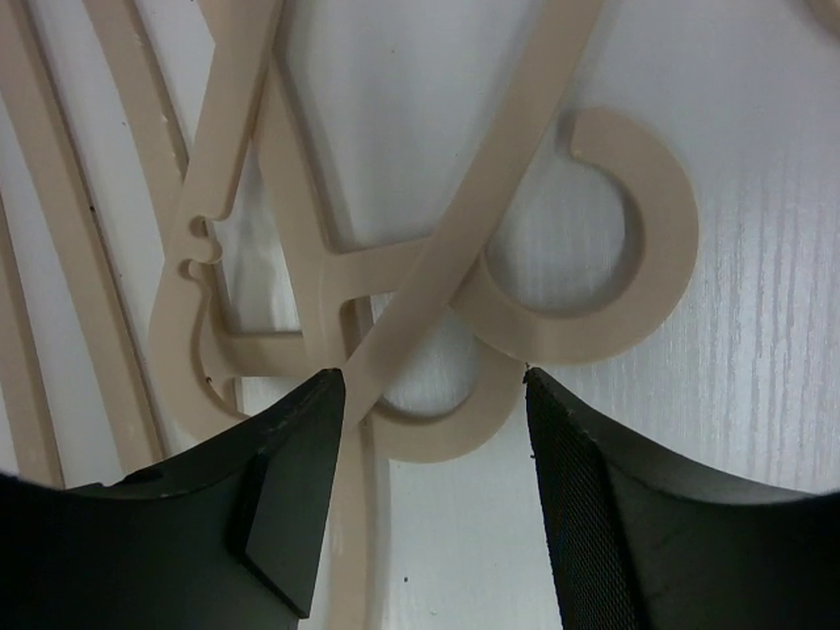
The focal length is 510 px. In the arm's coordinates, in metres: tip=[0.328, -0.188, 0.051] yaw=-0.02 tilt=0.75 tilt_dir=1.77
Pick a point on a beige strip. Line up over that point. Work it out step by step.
Beige strip: pixel (24, 78)
Where the gripper would land: (449, 356)
Offset right in the picture ≈ -0.165 m
Offset up in the picture ≈ 0.104 m
Picture right, in the arm's axes = (cos(yaw), sin(yaw)) = (cos(-0.02), sin(-0.02)) = (1.000, -0.020)
Picture up, in the arm's axes = (-sin(yaw), cos(yaw)) = (0.020, 1.000)
Move = offset right × picture right + offset up × picture up = -0.165 × (1.000, -0.020) + 0.104 × (0.020, 1.000) = (-0.163, 0.107) m
Goal = tip + move = (0.328, -0.188) + (-0.163, 0.107) = (0.165, -0.081) m
Length of the move = √((-0.163)² + 0.107²) = 0.195 m
Lined up before the move (within 0.02 m)? 0.195 ≥ 0.02, so no
